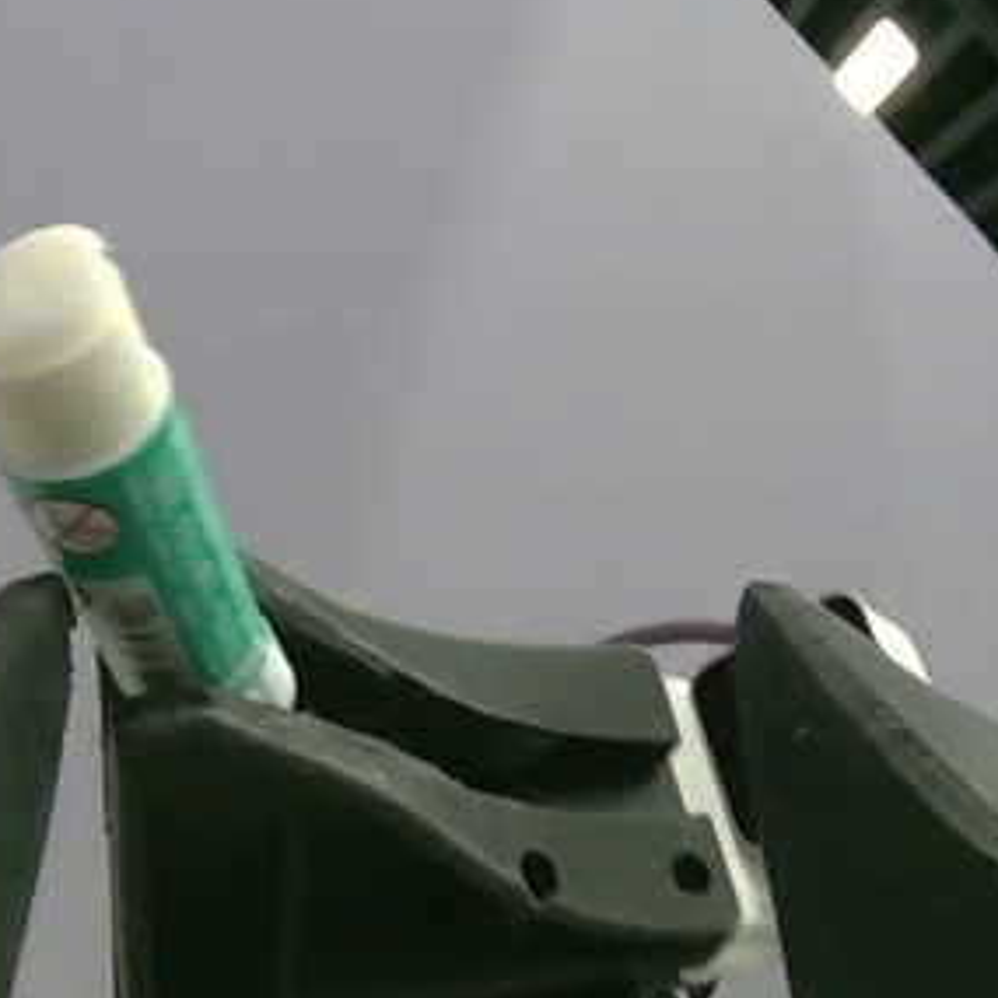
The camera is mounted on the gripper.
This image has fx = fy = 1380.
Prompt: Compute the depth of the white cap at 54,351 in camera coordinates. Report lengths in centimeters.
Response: 12.6 cm

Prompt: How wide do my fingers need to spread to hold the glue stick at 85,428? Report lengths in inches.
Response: 0.7 in

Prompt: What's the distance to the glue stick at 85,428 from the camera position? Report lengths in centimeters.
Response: 13.2 cm

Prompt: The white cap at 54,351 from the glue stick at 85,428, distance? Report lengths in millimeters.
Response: 9 mm

